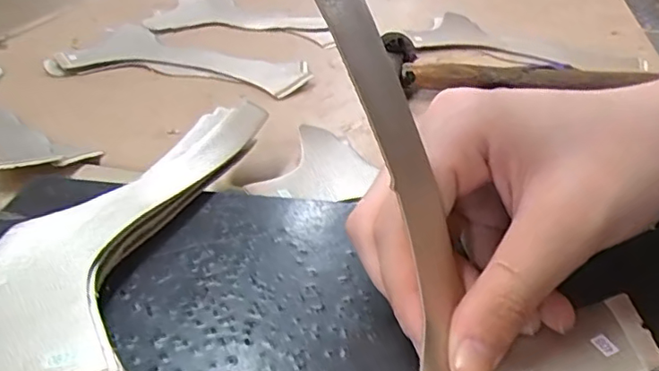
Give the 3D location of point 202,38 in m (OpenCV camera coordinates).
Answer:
(-0.109, -0.126, 0.500)

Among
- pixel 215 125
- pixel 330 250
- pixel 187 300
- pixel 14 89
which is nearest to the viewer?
pixel 187 300

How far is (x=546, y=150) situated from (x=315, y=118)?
0.716ft

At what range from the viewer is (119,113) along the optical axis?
380 mm

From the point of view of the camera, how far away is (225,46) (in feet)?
1.59

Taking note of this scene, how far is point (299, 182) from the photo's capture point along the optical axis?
29.3cm

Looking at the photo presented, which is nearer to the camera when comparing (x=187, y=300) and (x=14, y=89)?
(x=187, y=300)

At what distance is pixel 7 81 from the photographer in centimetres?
41.8

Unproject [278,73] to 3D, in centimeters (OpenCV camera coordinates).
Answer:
(-3.7, -8.2, 42.3)

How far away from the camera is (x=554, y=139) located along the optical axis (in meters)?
0.17

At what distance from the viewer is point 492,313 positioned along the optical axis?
166mm

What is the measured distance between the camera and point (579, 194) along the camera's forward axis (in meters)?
0.17

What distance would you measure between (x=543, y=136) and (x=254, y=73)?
0.29 metres

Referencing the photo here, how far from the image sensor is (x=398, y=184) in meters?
0.16

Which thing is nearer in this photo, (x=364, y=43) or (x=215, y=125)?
(x=364, y=43)

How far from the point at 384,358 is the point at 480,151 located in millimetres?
70

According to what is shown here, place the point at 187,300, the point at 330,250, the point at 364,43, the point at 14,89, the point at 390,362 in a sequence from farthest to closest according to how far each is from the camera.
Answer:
the point at 14,89
the point at 330,250
the point at 187,300
the point at 390,362
the point at 364,43

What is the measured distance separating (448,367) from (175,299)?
9.3 centimetres

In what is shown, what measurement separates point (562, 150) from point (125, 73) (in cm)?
34.9

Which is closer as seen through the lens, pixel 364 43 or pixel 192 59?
pixel 364 43

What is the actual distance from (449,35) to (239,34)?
0.18 m

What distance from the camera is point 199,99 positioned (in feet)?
1.31

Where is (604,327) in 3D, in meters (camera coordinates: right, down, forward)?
(0.088, 0.045, 0.186)
